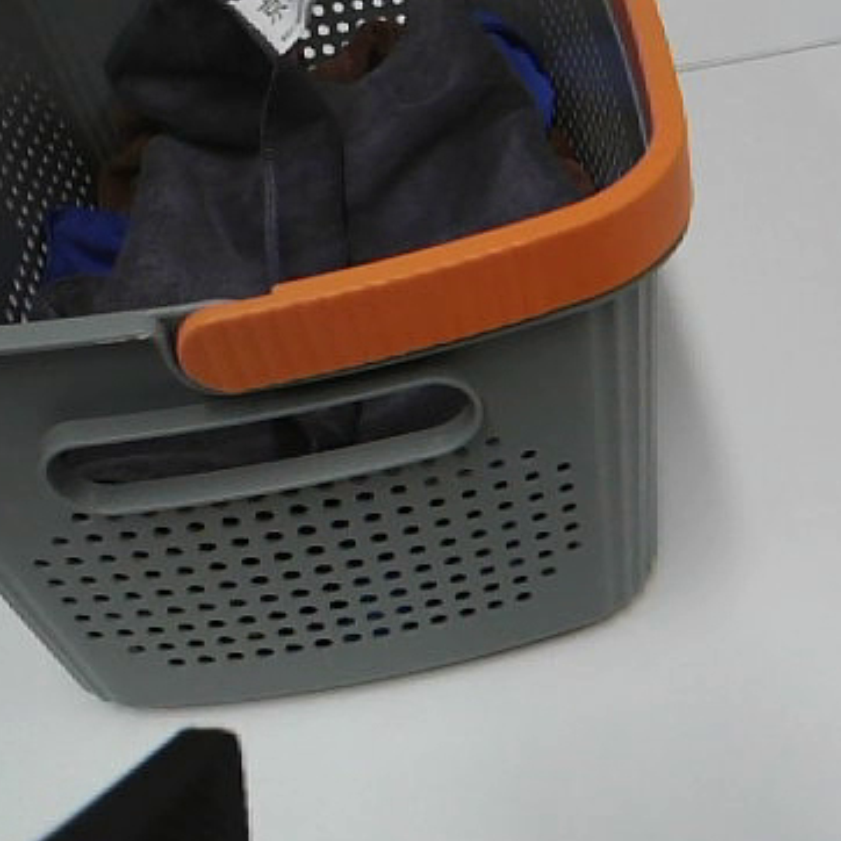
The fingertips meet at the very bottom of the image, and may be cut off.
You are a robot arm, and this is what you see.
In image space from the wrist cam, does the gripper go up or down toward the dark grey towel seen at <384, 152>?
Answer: up
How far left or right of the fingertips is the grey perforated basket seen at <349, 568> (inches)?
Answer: left: 2.5
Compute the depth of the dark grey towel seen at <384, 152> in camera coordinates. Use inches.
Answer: 19.8
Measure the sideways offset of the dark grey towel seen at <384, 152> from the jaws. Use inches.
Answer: left: 2.7
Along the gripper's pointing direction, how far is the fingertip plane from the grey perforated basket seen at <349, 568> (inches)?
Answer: 9.5
